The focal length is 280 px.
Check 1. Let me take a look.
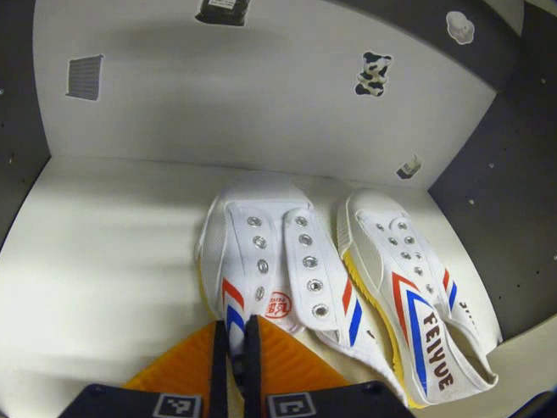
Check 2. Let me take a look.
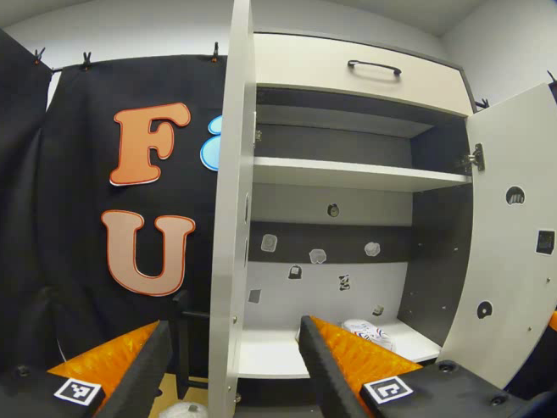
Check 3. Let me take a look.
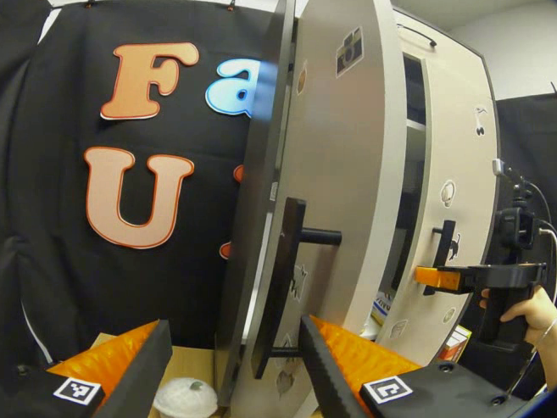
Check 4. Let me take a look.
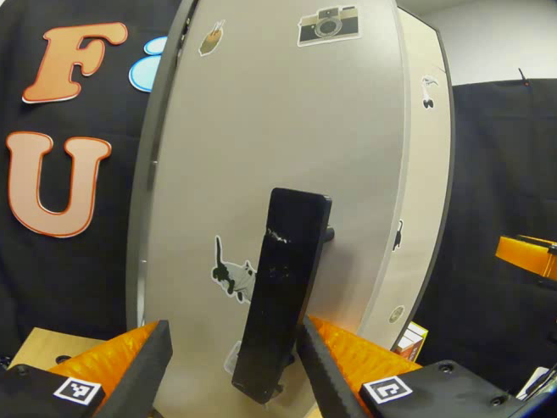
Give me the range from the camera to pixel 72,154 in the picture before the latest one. 61.3 cm.
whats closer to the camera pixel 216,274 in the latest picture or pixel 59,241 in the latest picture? Pixel 216,274 in the latest picture.
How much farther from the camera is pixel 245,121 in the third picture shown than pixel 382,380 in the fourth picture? 66.8 cm.
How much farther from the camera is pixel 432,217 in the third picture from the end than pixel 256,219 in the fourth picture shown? 47.7 cm.
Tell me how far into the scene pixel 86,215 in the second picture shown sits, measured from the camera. 76.0 cm.
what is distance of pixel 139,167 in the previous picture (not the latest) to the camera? 67.8 cm.
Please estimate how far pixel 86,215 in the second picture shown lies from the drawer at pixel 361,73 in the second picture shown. 93.9 cm.
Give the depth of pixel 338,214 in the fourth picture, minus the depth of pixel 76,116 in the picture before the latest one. -45.1 cm.
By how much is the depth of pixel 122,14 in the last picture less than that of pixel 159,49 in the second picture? 40.0 cm.
